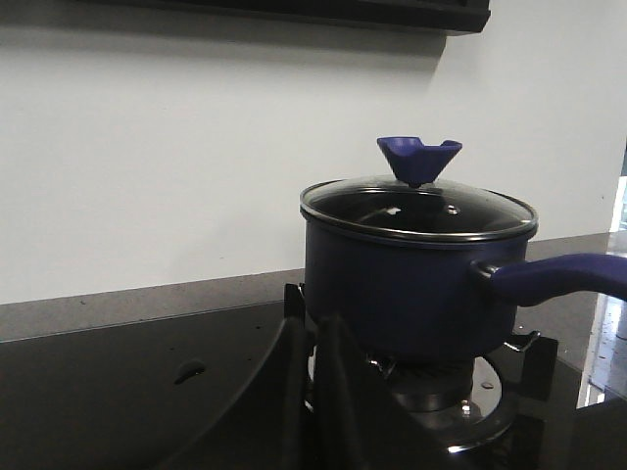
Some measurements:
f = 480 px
(1) How far would I have to move to get from the spot at pixel (599, 401) to the spot at pixel (42, 27) in a straight line? Use m. Number only.
Solution: 0.580
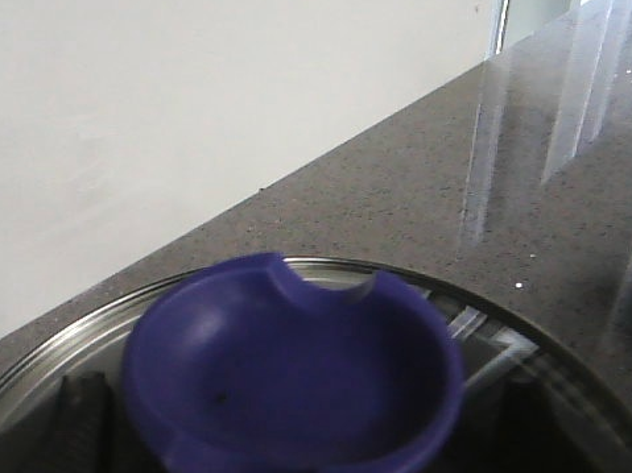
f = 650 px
(2) How far would I have to move to get from the spot at pixel (185, 399) to the spot at pixel (450, 279) in a straight line? Use m. Number only.
Solution: 0.333
